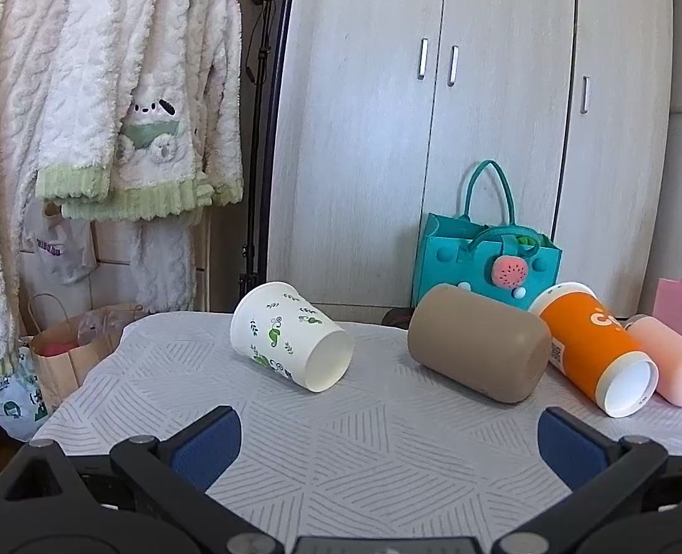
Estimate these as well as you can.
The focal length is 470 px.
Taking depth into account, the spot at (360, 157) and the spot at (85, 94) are 62.9 centimetres apart.
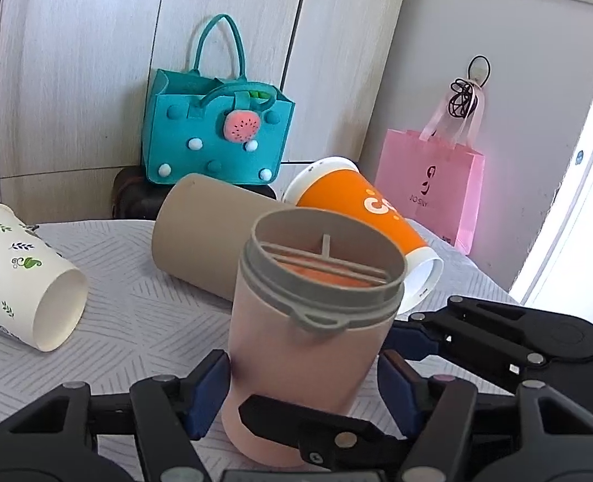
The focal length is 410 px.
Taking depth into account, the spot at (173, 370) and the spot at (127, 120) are 79.0 centimetres apart.
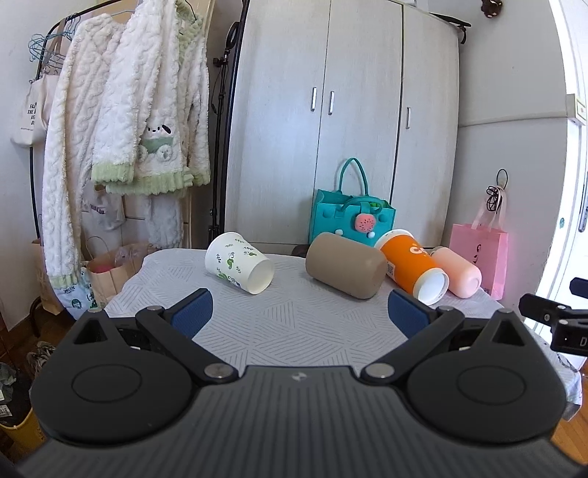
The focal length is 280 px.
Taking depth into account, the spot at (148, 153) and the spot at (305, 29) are 78.4 centimetres apart.
